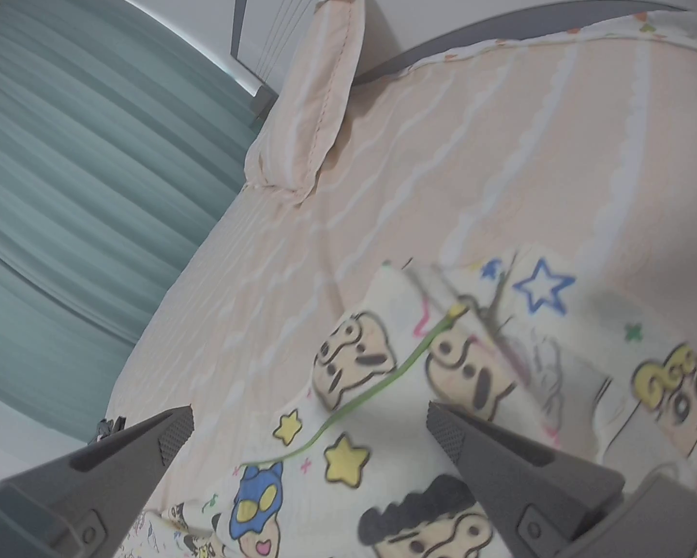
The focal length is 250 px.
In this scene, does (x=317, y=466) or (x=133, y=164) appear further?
(x=133, y=164)

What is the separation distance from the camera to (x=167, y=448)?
0.06 metres

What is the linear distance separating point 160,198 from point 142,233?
23.9cm

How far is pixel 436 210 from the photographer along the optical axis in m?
0.18

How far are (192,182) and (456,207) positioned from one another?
1506 mm

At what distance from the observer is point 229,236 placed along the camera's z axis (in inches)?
25.05

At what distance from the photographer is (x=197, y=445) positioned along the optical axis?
20.3 centimetres

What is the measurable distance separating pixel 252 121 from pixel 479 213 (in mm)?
1582

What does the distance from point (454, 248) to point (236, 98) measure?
1615 millimetres

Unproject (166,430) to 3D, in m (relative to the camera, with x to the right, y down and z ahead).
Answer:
(-0.058, 0.050, 0.060)

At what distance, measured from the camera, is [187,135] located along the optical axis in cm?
111.3

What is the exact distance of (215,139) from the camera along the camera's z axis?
1205 mm

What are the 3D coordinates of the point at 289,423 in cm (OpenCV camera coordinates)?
(-3.2, 8.6, 13.3)

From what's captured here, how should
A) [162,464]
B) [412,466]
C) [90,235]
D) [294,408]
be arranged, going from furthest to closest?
1. [90,235]
2. [294,408]
3. [412,466]
4. [162,464]

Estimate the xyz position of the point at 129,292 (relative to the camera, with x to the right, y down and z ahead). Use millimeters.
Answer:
(-1366, 76, 1203)

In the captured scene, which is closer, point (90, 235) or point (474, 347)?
point (474, 347)

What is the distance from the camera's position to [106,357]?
120.8 cm

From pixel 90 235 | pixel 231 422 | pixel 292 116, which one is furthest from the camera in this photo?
pixel 90 235

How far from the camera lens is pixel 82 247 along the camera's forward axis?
3.189 ft

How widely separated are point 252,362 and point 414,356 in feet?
0.59

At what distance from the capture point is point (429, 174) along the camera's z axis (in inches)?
8.27

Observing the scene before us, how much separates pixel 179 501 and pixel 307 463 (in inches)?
7.89

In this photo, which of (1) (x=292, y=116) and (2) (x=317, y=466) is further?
(1) (x=292, y=116)
